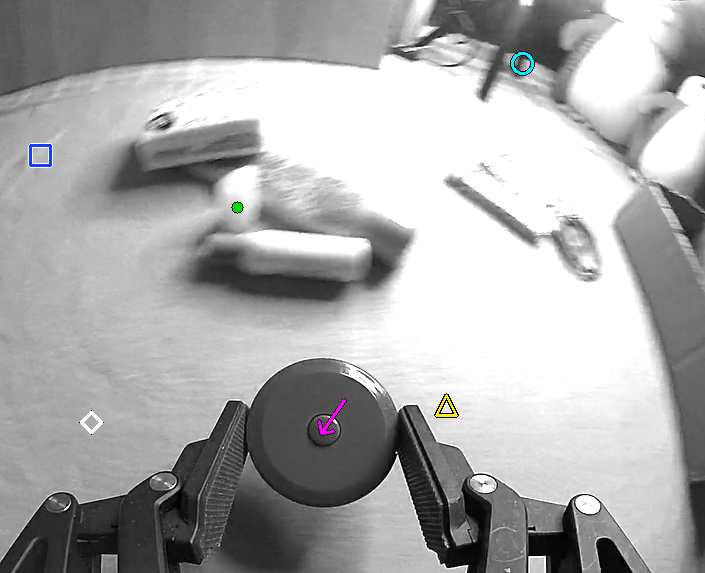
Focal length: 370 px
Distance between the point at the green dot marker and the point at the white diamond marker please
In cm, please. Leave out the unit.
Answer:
12.3
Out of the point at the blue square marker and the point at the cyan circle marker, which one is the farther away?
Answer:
point at the cyan circle marker
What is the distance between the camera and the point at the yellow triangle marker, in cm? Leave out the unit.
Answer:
16.3
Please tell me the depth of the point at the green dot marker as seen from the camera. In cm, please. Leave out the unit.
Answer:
17.5
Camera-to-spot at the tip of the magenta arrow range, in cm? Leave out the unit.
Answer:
10.5
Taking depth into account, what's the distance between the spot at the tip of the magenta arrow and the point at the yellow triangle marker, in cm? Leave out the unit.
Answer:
8.0
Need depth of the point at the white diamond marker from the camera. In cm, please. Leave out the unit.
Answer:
11.9
